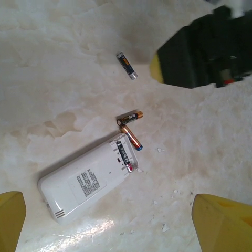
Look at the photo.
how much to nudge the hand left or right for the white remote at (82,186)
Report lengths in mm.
Left: 29 mm.
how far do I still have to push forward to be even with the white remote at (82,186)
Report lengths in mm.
About 105 mm.
